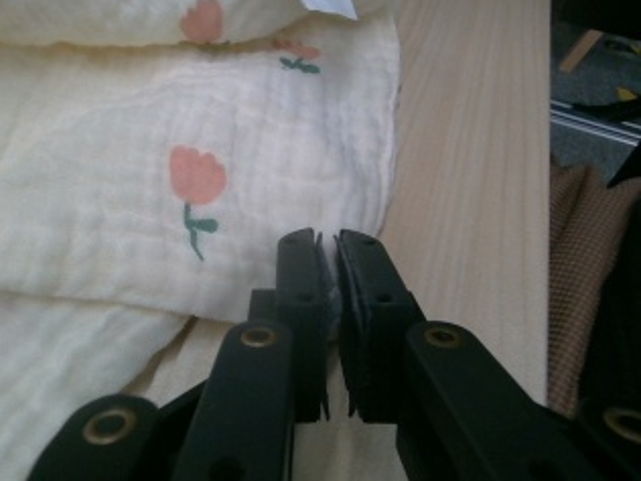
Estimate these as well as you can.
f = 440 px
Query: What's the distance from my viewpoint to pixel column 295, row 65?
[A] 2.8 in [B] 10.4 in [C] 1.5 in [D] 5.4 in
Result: D
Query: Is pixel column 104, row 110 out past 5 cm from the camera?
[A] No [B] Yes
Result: B
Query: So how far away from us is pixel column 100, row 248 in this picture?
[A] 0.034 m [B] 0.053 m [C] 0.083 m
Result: C
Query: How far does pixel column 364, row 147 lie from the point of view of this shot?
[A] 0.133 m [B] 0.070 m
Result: A
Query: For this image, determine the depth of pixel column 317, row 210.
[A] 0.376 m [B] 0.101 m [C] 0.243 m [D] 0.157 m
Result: B
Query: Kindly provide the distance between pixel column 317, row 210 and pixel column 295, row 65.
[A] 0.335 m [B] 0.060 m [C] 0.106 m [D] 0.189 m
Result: B
